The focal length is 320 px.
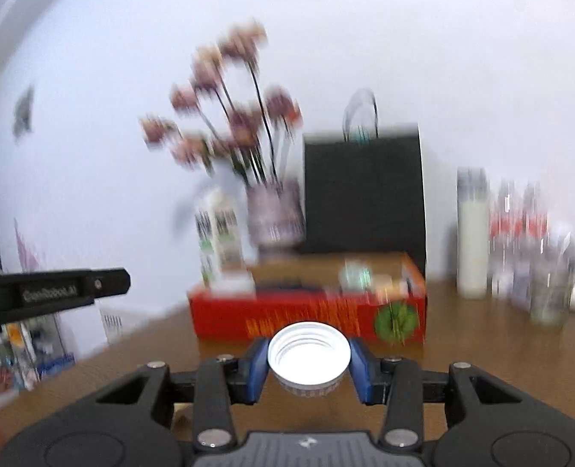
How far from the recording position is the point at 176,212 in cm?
94.1

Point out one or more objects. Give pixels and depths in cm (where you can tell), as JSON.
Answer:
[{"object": "white screw cap", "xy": [309, 355], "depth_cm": 11.9}, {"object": "box", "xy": [308, 314]}]

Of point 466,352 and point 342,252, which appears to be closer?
point 466,352

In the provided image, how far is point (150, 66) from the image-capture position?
3.012ft

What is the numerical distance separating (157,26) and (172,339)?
1.050 m

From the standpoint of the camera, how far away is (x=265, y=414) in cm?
25.9

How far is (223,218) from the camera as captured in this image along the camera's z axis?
2.177ft

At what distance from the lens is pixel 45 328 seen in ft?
4.563

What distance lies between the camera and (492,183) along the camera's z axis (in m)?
0.610

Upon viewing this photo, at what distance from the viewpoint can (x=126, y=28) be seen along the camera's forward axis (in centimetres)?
95.0

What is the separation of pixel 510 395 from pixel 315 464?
5.5cm

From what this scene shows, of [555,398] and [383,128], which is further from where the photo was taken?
[383,128]

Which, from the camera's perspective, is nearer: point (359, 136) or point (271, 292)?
point (271, 292)

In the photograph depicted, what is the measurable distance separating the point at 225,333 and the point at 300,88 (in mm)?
615

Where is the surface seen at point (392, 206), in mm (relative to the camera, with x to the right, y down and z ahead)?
(206, -55, 602)

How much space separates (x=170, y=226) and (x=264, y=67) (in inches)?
21.67

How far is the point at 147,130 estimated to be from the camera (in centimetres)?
66.8

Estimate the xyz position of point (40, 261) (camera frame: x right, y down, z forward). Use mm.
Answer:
(-1353, 104, 1347)
